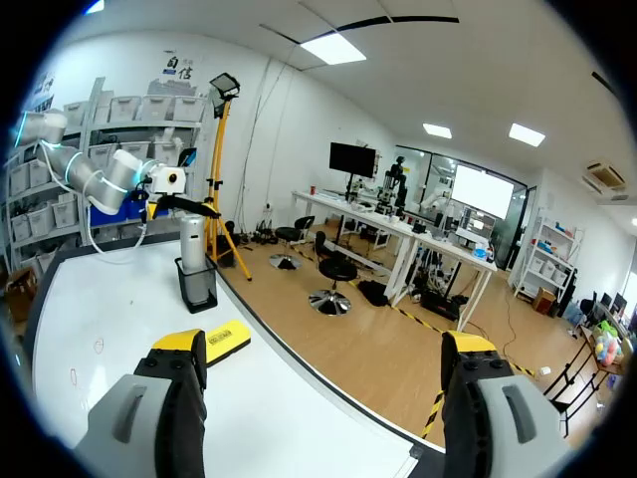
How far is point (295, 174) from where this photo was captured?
3.189 metres

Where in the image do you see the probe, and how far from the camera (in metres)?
(191, 244), 0.341 metres

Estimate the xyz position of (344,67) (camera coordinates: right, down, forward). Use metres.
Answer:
(0.300, -2.514, 2.196)

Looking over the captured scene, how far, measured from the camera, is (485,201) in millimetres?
1487

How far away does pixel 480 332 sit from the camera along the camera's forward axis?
5.392 feet

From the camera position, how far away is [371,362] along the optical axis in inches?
47.94

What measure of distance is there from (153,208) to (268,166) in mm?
2719

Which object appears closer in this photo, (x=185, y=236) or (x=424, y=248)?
(x=185, y=236)

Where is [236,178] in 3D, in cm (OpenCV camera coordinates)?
(-114.1, -84.9, 248.3)

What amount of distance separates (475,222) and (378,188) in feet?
7.209

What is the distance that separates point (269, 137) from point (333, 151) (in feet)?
3.115

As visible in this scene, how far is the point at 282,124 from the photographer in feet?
8.706

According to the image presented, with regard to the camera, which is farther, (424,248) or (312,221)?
(424,248)

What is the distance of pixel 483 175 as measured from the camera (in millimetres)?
1445

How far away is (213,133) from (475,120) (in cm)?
400.0

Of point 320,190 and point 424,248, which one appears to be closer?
point 424,248

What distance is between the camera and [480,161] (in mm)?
3934

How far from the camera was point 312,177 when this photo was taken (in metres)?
3.479
